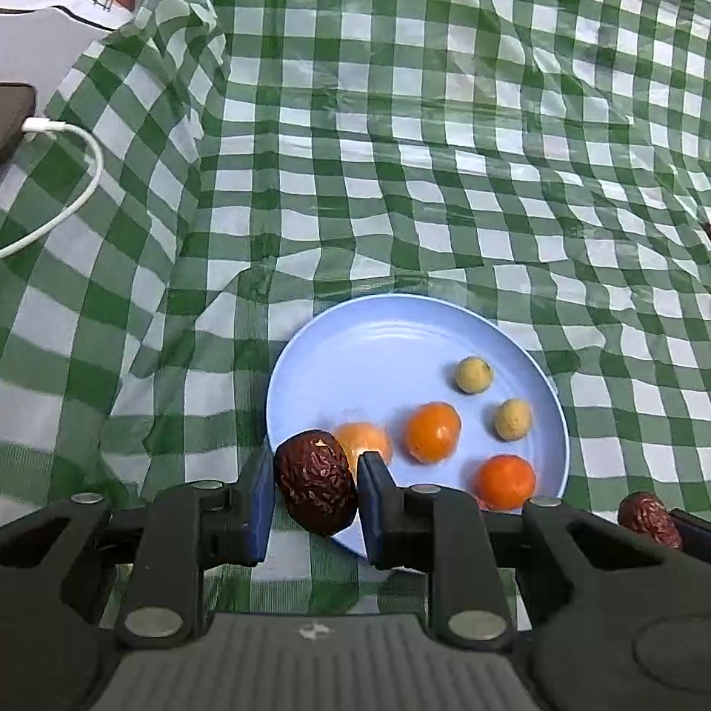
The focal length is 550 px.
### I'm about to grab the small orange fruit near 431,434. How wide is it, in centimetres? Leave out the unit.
3.4

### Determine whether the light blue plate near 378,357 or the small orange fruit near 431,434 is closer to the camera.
small orange fruit

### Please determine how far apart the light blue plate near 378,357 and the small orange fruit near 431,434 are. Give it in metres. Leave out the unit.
0.075

